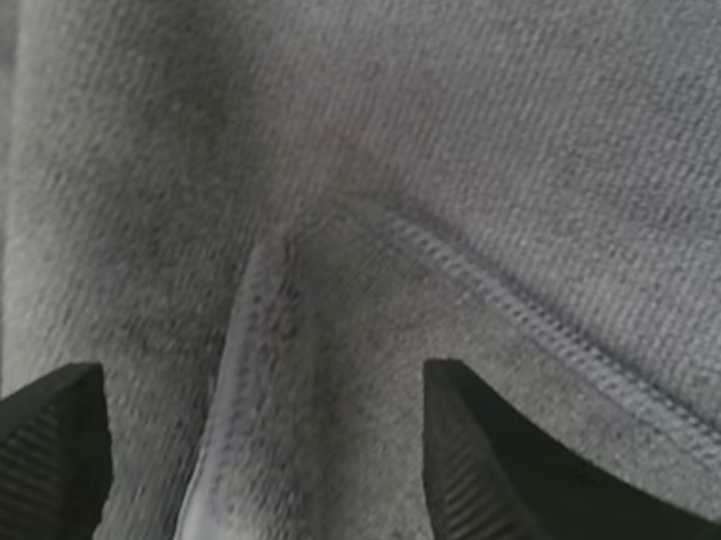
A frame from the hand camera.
Depth estimate for the towel @ column 481, row 44, please. 0.147 m
Guess how far the surface at column 246, row 19 is from the lens. 0.160 m
quick q: the surface at column 282, row 135 under 0.1 m from the cam? no
Work out how far the surface at column 213, row 510 is from the camera's viewpoint. 0.167 m
Give me the depth of the surface at column 342, row 104. 0.157 m
Give the depth of the surface at column 581, row 340 relative to the camera. 0.152 m
Between the towel @ column 481, row 44 and the surface at column 342, row 104, how far is it? 0.032 m
